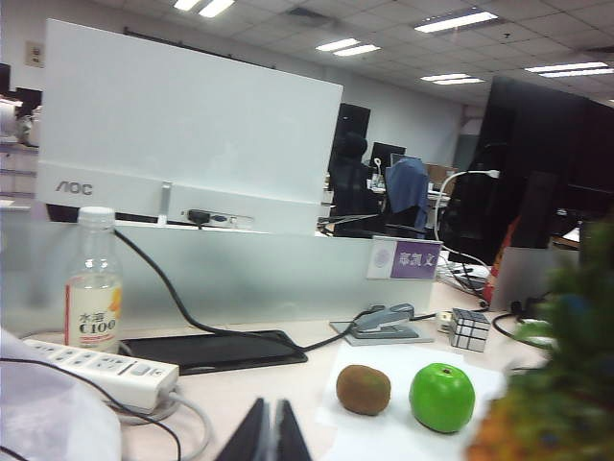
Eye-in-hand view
how far to the pineapple @ x=553, y=415 from gripper tips in each direction
Measure in centimetres. Tell me briefly.
Answer:
13.9 cm to the right, 12.5 cm down and 9.8 cm forward in the gripper frame.
how far is the hand from the power strip @ x=139, y=383 at the finger tips
Measure in centimetres. Tell me briefly.
Answer:
43.4 cm.
